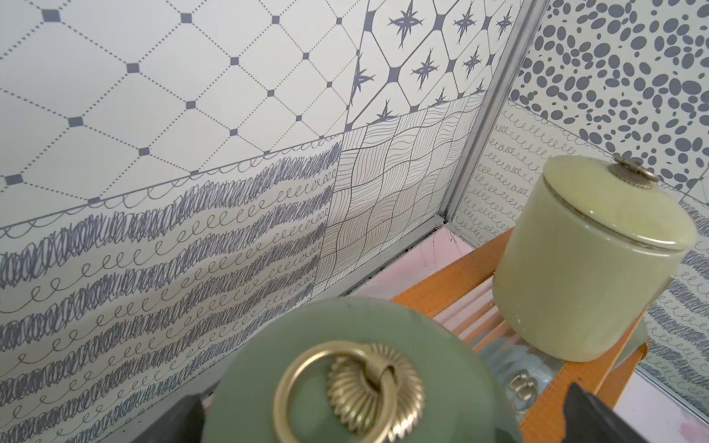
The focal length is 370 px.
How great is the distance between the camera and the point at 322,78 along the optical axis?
0.352 meters

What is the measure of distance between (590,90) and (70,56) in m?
0.657

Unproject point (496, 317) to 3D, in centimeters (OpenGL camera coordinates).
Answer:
(8.8, -5.5, -22.2)

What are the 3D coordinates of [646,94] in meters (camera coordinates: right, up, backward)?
(0.442, 0.180, -0.516)

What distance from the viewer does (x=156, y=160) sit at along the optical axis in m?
0.282

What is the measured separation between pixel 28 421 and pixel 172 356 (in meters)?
0.114

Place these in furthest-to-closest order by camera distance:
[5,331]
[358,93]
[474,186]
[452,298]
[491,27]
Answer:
[474,186] → [491,27] → [358,93] → [5,331] → [452,298]

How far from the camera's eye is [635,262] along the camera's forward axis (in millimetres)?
161

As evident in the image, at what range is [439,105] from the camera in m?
0.550

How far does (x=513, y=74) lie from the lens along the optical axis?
2.065ft

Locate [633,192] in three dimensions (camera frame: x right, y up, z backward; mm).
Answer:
(137, 13, -170)

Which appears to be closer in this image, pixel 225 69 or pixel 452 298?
pixel 452 298

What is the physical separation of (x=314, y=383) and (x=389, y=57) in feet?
1.256

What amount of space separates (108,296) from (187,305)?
0.273 ft

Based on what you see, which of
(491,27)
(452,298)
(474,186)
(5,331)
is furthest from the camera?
(474,186)

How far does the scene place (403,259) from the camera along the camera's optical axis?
0.678m

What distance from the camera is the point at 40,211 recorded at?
247 mm

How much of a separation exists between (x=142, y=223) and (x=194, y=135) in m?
0.076

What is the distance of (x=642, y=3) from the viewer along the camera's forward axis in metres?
0.487

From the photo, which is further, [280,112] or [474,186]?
[474,186]

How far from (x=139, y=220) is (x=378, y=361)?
0.895ft

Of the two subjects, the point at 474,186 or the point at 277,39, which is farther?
the point at 474,186

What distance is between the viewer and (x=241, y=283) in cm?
43.6
